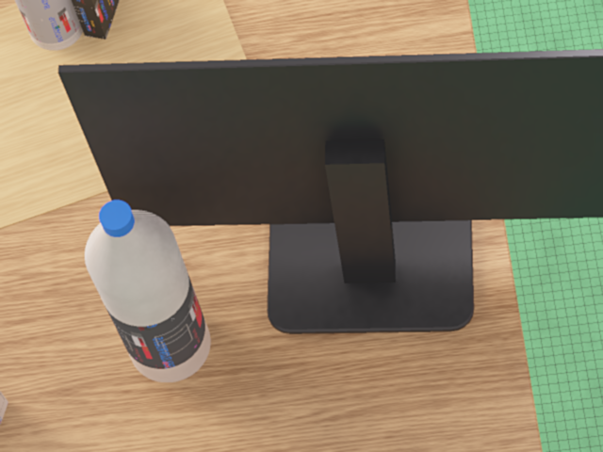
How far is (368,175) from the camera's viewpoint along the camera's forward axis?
1579mm

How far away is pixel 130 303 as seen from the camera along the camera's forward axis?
5.228ft

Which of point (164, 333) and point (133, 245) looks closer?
point (133, 245)

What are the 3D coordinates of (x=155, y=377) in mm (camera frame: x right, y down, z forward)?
(-153, 159, 1771)

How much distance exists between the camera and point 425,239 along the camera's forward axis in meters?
1.817

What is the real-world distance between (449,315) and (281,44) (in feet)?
1.298

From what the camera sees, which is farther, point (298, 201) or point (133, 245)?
point (298, 201)

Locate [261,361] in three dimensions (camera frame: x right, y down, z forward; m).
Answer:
(-0.042, 0.143, 1.783)

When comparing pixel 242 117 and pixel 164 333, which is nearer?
pixel 242 117

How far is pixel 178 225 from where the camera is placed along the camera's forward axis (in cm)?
174.5

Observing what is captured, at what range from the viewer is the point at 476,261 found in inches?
71.31

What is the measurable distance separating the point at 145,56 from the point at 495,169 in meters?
0.519

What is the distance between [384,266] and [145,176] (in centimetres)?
28.1

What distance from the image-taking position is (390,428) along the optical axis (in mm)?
1737

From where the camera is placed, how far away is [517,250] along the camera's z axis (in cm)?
259.1

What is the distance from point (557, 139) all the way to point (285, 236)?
38.1 centimetres

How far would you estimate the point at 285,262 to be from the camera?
5.971 feet
